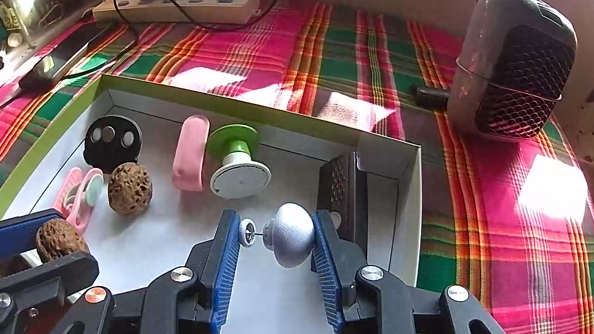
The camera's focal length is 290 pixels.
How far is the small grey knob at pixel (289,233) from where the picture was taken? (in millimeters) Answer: Around 102 mm.
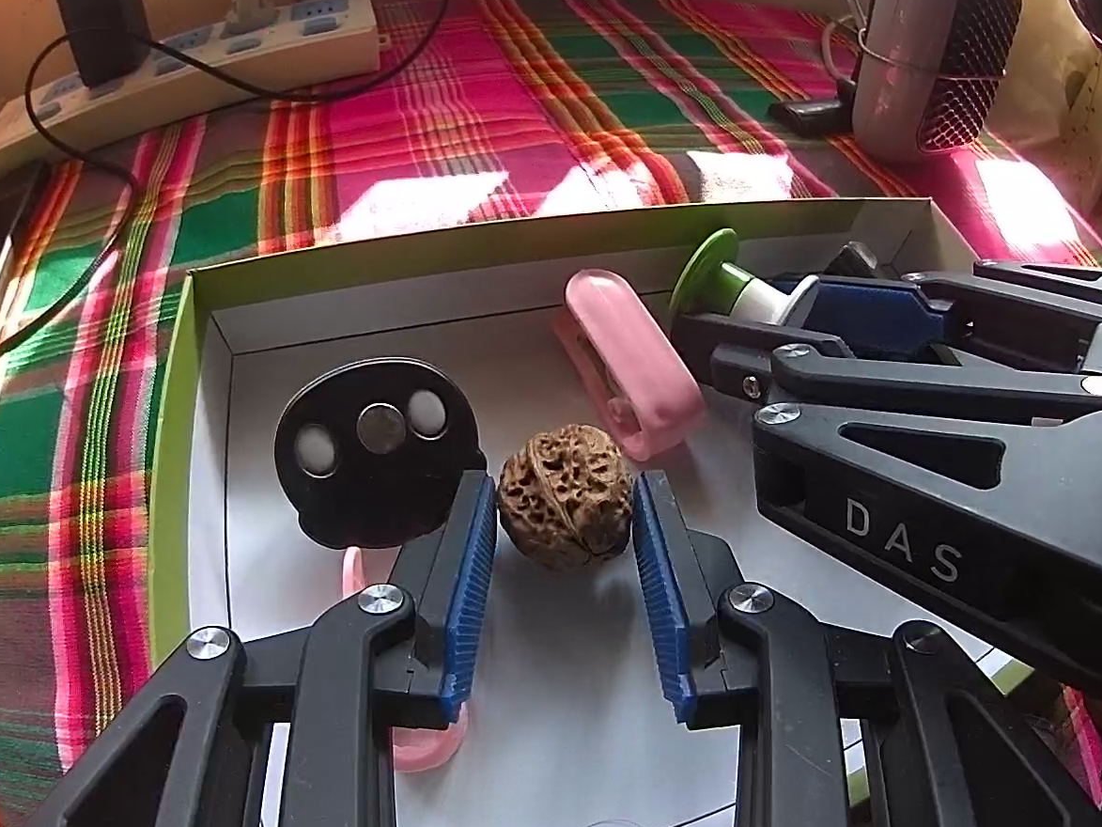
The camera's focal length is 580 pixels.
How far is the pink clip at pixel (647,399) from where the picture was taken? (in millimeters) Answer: Around 130 mm.
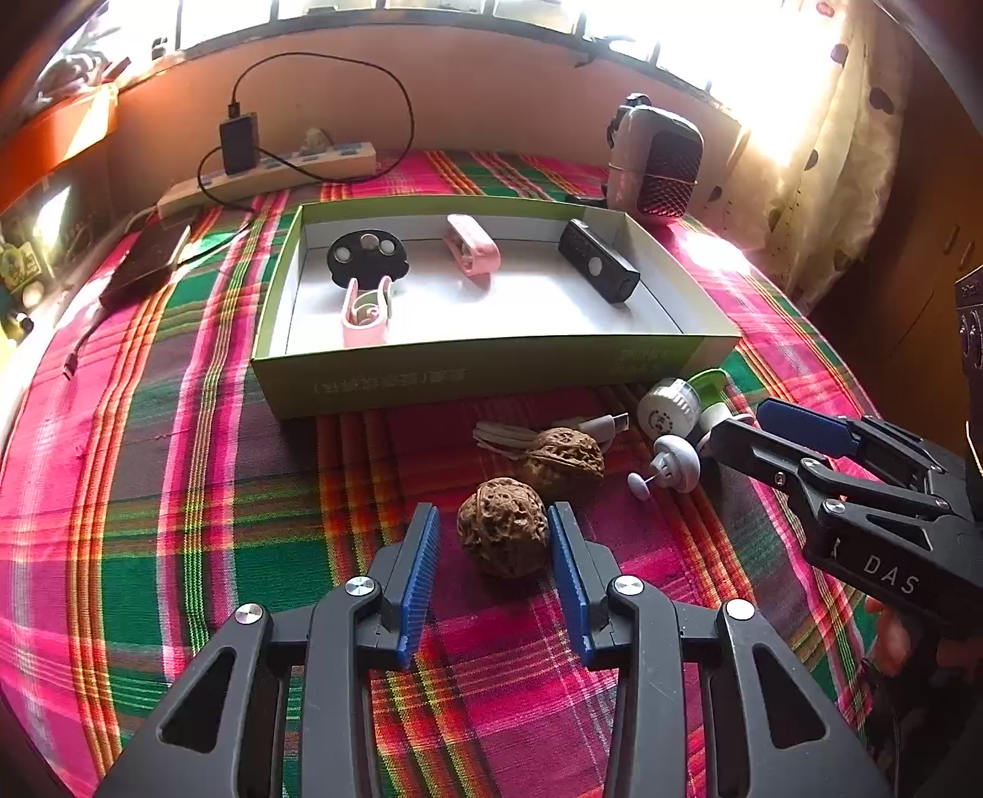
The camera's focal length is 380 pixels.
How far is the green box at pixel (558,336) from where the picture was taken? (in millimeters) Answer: Around 144 mm.
